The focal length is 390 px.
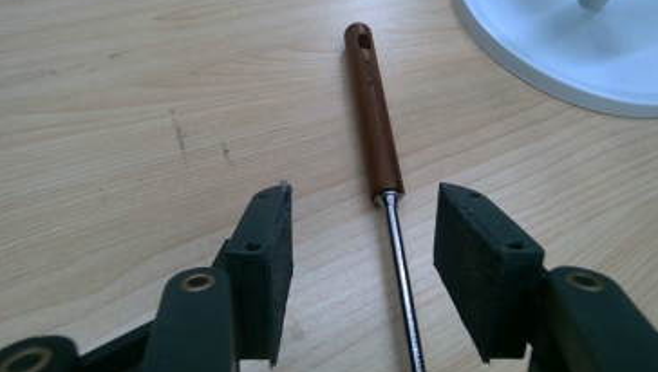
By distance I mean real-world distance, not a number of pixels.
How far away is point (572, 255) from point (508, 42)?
14.8cm

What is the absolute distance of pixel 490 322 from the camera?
7.6cm

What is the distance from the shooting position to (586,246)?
0.205 m

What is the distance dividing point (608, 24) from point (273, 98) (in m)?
0.256

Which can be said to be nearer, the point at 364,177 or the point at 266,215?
the point at 266,215

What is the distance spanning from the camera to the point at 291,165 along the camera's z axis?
21.1 cm

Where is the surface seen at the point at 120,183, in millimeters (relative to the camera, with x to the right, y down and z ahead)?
(-105, -1, 194)

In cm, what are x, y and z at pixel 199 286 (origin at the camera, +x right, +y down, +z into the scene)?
(-2.3, 1.8, 7.0)

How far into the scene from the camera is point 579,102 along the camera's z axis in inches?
10.06

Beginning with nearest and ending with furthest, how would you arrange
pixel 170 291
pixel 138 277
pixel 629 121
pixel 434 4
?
1. pixel 170 291
2. pixel 138 277
3. pixel 629 121
4. pixel 434 4

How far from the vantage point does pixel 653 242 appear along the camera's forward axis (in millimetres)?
210

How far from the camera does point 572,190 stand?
22.3cm

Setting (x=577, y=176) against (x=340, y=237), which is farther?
(x=577, y=176)

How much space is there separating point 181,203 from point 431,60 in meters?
0.185

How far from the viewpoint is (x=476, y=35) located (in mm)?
278

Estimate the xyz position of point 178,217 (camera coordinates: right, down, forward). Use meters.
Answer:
(-0.073, 0.015, 0.188)

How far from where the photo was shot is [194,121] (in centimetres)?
21.9

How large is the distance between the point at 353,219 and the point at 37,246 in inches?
5.77

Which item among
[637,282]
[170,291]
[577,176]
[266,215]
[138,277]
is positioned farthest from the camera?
[577,176]

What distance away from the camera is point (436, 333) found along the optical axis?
173 mm

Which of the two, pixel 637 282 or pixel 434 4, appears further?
pixel 434 4

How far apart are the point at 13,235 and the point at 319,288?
141 millimetres

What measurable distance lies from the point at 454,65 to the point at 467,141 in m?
0.064
